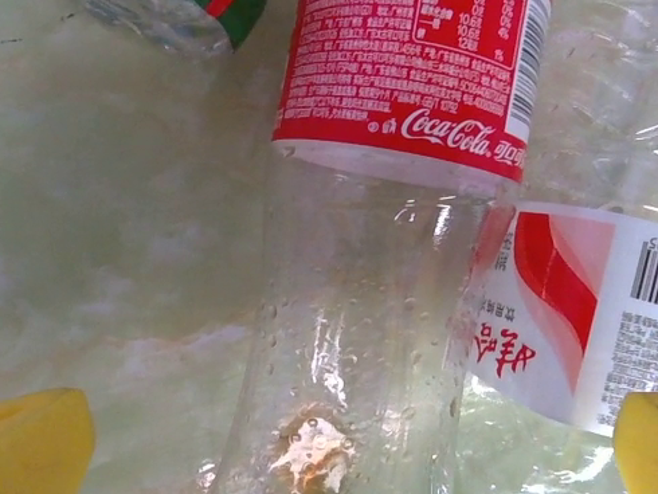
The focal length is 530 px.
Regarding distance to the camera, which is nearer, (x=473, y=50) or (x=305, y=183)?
(x=473, y=50)

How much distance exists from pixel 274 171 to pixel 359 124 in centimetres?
6.0

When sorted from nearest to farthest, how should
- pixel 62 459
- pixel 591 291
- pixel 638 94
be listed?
pixel 62 459 < pixel 591 291 < pixel 638 94

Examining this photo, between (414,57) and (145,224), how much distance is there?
9.3 cm

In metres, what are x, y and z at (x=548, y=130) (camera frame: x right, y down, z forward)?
(0.074, -0.039, 0.173)

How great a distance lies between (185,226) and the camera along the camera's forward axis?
156mm

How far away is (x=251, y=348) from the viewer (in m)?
0.162

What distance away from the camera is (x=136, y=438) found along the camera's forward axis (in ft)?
0.520

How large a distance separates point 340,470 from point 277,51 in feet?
0.430

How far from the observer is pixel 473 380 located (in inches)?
6.89

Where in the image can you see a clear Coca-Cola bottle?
(373, 301)

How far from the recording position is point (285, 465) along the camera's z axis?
0.166 metres

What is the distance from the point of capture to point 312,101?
10.7cm

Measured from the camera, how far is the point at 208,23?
110 mm

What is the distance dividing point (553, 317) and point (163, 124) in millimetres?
117

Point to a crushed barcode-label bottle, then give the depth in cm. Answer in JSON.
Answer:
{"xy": [617, 314], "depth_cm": 11.4}

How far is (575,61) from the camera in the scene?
17.3 cm

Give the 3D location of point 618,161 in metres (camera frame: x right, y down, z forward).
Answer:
(0.101, -0.030, 0.178)

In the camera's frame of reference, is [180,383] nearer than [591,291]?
No
